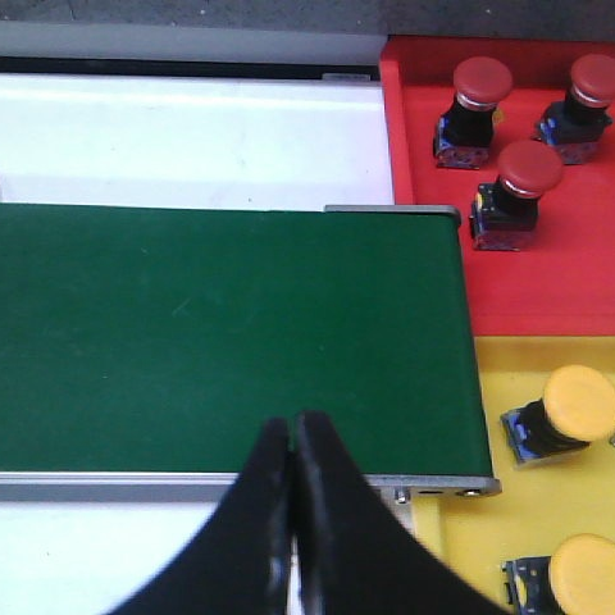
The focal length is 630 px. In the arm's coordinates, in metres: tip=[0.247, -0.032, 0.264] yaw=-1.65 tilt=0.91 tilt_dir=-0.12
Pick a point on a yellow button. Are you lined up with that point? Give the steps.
Yellow button: pixel (592, 575)
Going straight down, the gripper lands at: (283, 604)
Gap right in the image ≈ 0.130 m
Gap up in the image ≈ 0.002 m
Image right, in the arm's axes = (cos(yaw), sin(yaw)) = (cos(-1.65), sin(-1.65)) = (-0.079, -0.997)
Image up, in the arm's axes = (-sin(yaw), cos(yaw)) = (0.997, -0.079)
Move = gap right × image right + gap up × image up = 0.130 × (-0.079, -0.997) + 0.002 × (0.997, -0.079) = (-0.008, -0.130) m
Target = tip + move = (0.247, -0.032) + (-0.008, -0.130) = (0.239, -0.162) m
Length of the move = √((-0.008)² + (-0.130)²) = 0.130 m
Lined up (within 0.02 m)? 0.130 ≥ 0.02, so no
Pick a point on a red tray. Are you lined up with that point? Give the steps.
Red tray: pixel (611, 265)
Going straight down, the gripper lands at: (283, 604)
Gap right in the image ≈ 0.223 m
Gap up in the image ≈ 0.202 m
Image right, in the arm's axes = (cos(yaw), sin(yaw)) = (cos(-1.65), sin(-1.65)) = (-0.079, -0.997)
Image up, in the arm's axes = (-sin(yaw), cos(yaw)) = (0.997, -0.079)
Move = gap right × image right + gap up × image up = 0.223 × (-0.079, -0.997) + 0.202 × (0.997, -0.079) = (0.184, -0.238) m
Target = tip + move = (0.247, -0.032) + (0.184, -0.238) = (0.431, -0.270) m
Length of the move = √(0.184² + (-0.238)²) = 0.301 m
Lined up (within 0.02 m)? 0.301 ≥ 0.02, so no
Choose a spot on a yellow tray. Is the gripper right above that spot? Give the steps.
Yellow tray: pixel (597, 492)
Going straight down, the gripper lands at: (283, 604)
Gap right in the image ≈ 0.178 m
Gap up in the image ≈ 0.054 m
Image right, in the arm's axes = (cos(yaw), sin(yaw)) = (cos(-1.65), sin(-1.65)) = (-0.079, -0.997)
Image up, in the arm's axes = (-sin(yaw), cos(yaw)) = (0.997, -0.079)
Move = gap right × image right + gap up × image up = 0.178 × (-0.079, -0.997) + 0.054 × (0.997, -0.079) = (0.040, -0.182) m
Target = tip + move = (0.247, -0.032) + (0.040, -0.182) = (0.287, -0.214) m
Length of the move = √(0.040² + (-0.182)²) = 0.186 m
Lined up (within 0.02 m)? 0.186 ≥ 0.02, so no
